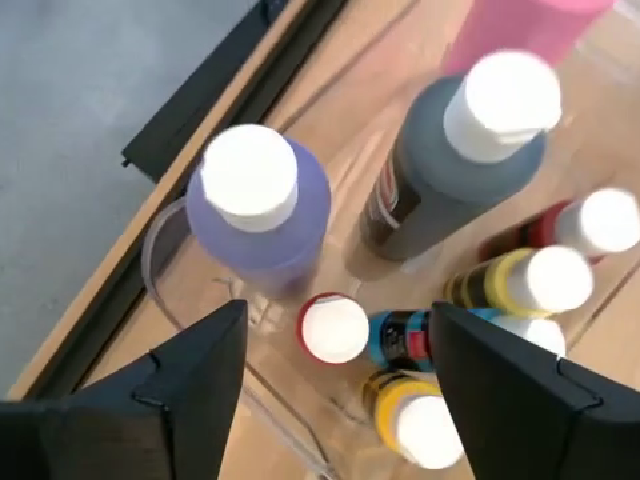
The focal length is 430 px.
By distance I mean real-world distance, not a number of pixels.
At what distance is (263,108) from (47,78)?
1238 mm

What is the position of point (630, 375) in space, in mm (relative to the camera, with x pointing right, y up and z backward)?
(190, -83, -273)

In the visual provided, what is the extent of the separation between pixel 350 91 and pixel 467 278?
0.15 metres

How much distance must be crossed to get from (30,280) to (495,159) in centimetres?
125.6

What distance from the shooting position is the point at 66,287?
3.566 ft

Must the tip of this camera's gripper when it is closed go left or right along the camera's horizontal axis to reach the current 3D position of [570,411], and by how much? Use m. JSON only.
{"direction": "right", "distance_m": 0.030}

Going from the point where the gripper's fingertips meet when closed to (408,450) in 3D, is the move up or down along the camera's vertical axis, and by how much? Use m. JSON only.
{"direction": "down", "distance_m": 0.060}

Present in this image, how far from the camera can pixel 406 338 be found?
22.1cm

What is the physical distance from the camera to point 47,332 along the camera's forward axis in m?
1.06

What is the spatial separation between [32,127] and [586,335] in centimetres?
137.6

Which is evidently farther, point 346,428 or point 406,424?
point 346,428

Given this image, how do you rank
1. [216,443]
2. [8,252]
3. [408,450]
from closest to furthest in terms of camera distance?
1. [216,443]
2. [408,450]
3. [8,252]

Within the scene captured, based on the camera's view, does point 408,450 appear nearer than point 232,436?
Yes

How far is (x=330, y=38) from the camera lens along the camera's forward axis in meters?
0.31

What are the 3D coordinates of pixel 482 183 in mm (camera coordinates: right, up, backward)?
(54, 19, -149)

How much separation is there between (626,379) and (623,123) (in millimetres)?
170

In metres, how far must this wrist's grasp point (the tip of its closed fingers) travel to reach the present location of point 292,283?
0.09

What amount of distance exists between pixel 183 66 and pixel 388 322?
120.5 centimetres

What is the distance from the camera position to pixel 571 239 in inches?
7.68

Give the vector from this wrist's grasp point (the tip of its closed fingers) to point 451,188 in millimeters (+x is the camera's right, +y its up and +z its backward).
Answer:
(41, 38, -41)

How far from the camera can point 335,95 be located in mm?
304

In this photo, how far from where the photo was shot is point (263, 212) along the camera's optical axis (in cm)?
11.7

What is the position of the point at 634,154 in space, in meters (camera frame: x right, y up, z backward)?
(0.212, 0.058, -0.302)

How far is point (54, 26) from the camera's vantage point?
1.23 metres

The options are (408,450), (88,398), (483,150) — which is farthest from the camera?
(408,450)

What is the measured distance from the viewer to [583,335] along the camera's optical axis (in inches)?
10.90
